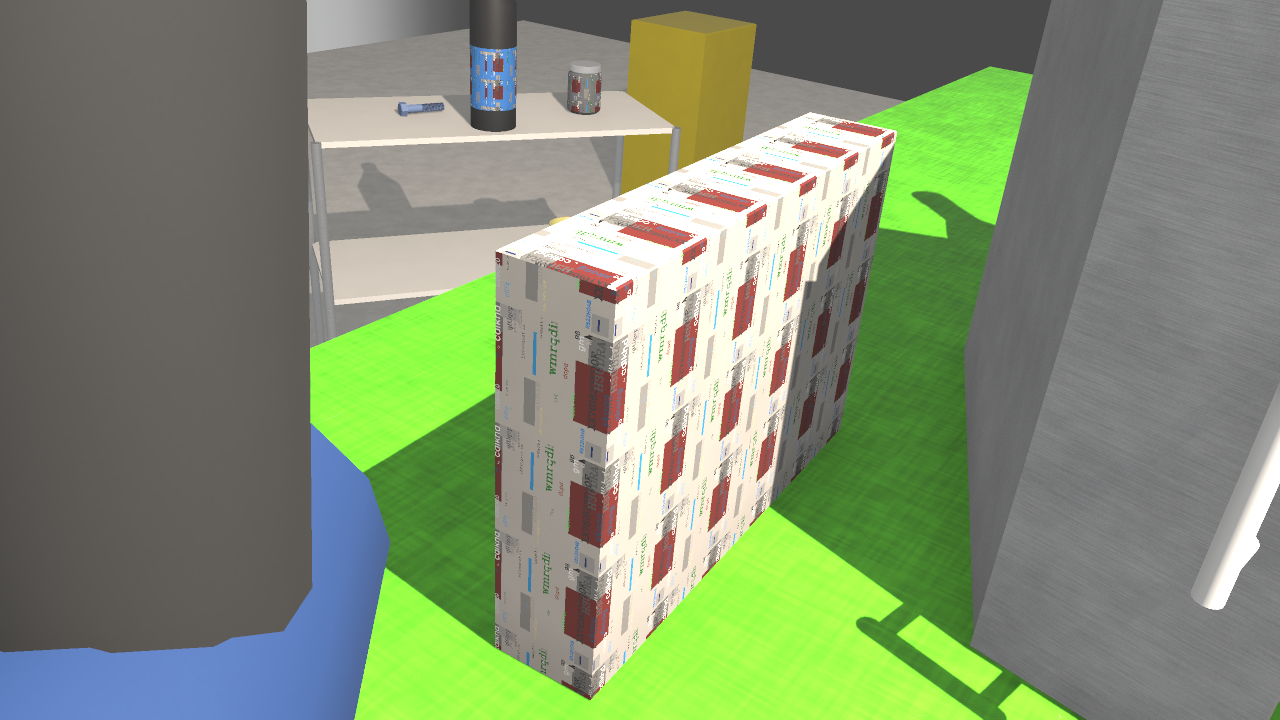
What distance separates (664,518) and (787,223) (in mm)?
143

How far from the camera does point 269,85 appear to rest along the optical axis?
5.77 inches

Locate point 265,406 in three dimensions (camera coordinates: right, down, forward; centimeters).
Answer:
(-6.3, 0.8, 16.9)

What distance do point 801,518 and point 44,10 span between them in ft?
1.584

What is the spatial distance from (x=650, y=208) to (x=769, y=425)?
158 millimetres

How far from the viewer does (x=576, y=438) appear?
37.6 cm

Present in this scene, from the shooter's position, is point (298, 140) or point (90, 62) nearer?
point (90, 62)

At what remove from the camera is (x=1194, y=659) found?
39.4cm

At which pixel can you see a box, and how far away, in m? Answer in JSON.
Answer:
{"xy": [670, 381], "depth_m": 0.400}

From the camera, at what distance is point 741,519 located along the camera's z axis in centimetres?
52.9

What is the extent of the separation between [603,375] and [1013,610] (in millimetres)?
229

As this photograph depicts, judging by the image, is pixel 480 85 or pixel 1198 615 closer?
pixel 1198 615

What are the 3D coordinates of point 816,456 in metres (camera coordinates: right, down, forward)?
(0.108, 0.059, 0.613)

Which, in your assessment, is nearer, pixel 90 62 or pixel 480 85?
pixel 90 62

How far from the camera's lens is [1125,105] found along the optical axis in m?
0.375

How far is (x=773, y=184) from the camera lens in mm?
452

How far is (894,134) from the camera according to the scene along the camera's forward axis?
1.800 ft

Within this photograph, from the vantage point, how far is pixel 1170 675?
40.3 centimetres
